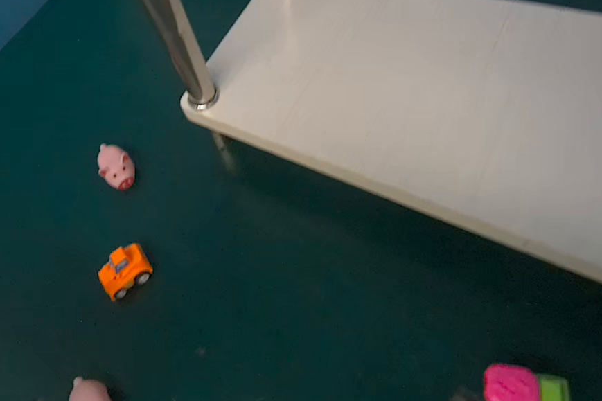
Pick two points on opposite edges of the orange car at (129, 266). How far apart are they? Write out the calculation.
Real size ≈ 4.4 cm
Opposite edges: (103, 284), (145, 256)
Size in pixels = sqrt((145 - 103)^2 + (284 - 256)^2) = 50 px
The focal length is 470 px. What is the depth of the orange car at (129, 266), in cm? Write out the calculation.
Distance from the camera = focal length * real size / size in pixels = 470 * 4.4 / 50 = 41.4 cm
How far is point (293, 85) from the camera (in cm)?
41.7
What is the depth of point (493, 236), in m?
0.31
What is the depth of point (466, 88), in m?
0.37
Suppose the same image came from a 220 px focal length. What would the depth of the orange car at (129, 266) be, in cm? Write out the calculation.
Distance from the camera = focal length * real size / size in pixels = 220 * 4.4 / 50 = 19.4 cm
